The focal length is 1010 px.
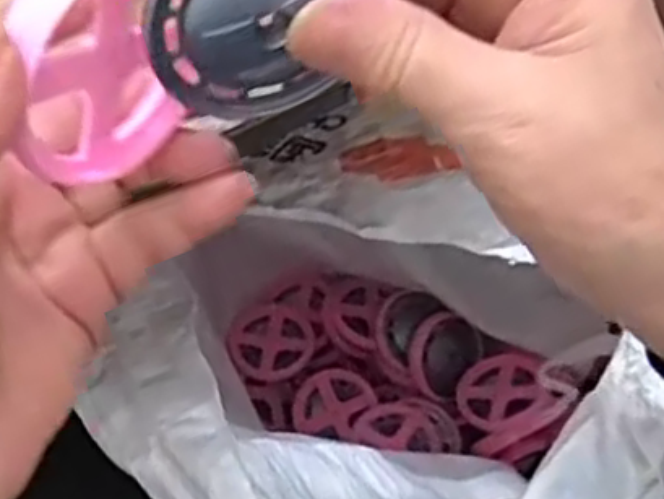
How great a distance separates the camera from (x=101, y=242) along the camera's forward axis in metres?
0.28

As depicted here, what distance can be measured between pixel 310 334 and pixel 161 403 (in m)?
0.38

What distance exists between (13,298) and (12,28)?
0.08 m

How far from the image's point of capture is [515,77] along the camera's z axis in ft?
0.73

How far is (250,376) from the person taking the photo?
773 mm

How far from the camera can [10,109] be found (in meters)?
0.21

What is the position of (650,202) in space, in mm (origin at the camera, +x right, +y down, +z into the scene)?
(69, -11, 228)

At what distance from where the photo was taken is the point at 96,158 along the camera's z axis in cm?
25.4

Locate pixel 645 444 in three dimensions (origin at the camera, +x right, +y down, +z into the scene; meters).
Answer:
(0.108, 0.067, 0.367)

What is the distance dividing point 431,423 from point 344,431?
0.06m

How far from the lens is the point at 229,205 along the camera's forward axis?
0.27 metres

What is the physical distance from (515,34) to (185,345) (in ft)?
0.80

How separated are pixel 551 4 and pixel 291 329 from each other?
0.58 m

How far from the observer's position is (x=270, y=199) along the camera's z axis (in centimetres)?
51.6

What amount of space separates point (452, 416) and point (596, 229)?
1.750 ft

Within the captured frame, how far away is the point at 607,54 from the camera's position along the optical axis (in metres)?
0.23

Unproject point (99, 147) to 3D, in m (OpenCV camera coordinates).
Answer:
(-0.060, -0.026, 0.253)

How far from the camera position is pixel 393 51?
0.753 feet
